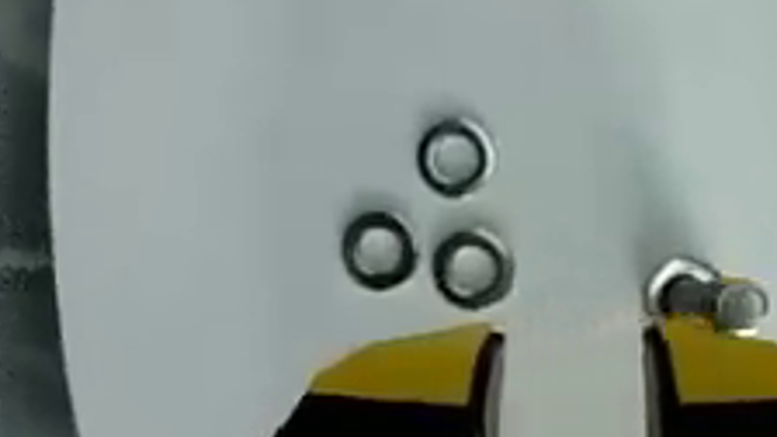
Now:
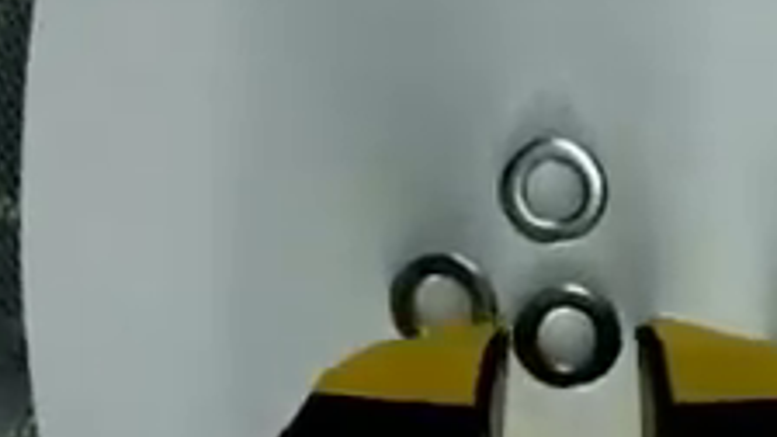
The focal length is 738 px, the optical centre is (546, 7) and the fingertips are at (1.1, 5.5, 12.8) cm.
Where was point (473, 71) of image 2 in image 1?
[399, 97]
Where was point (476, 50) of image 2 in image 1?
[400, 78]
